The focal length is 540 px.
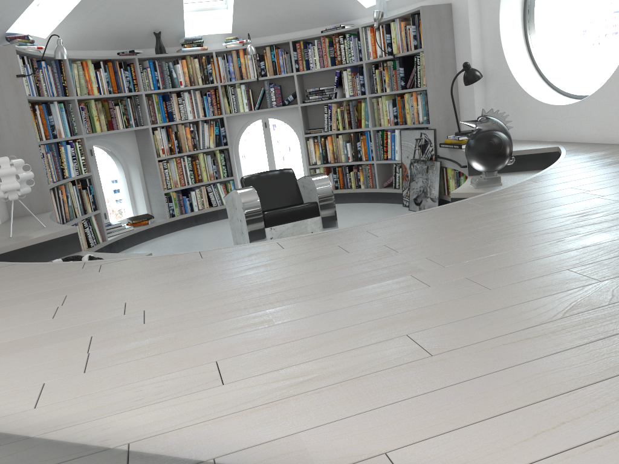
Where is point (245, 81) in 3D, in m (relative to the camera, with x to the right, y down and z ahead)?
(-0.78, -1.65, 6.55)

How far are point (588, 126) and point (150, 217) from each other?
14.9 feet

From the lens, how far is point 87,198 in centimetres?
539

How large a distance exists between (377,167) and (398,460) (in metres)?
5.57

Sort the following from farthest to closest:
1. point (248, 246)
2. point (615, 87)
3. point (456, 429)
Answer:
point (615, 87), point (248, 246), point (456, 429)

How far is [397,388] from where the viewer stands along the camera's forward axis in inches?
44.4

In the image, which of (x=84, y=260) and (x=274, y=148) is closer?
(x=84, y=260)

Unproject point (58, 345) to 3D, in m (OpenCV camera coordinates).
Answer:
(-0.75, 0.39, 1.61)

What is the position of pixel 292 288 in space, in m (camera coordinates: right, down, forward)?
(-0.06, 0.25, 1.82)

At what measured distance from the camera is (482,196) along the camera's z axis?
9.24 feet

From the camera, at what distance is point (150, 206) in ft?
21.4

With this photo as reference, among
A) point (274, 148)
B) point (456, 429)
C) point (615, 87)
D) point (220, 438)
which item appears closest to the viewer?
point (456, 429)

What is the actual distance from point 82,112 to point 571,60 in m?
20.7

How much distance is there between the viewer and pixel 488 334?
1306 mm

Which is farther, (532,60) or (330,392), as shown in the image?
(532,60)

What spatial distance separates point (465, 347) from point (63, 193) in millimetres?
4636

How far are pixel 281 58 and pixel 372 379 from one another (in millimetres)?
5822

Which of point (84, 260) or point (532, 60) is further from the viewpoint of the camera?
point (532, 60)

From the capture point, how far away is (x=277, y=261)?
2.17m

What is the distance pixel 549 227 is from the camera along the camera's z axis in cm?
211

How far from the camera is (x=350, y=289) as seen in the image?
174 cm

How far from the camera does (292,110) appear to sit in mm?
6962

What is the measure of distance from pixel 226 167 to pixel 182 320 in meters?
5.21
